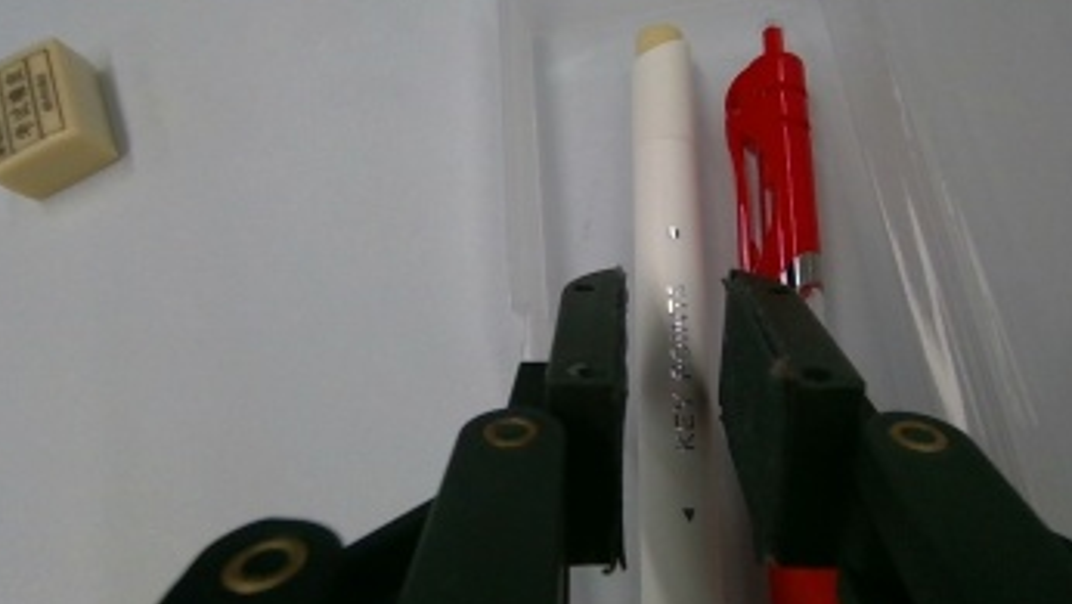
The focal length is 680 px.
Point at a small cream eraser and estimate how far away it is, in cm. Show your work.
Position in the image: (48, 144)
Edges: (9, 57), (71, 182)
Span in the image = √((71 − 9)² + (182 − 57)²) = 140 px
Actual span ≈ 3.4 cm
Distance from the camera = focal length × actual span / span in the image = 680 × 3.4 / 140 = 16.5 cm
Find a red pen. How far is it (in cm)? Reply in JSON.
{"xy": [769, 140], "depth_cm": 12.7}
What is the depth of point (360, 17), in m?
0.169
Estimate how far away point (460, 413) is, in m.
0.128
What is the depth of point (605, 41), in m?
0.155
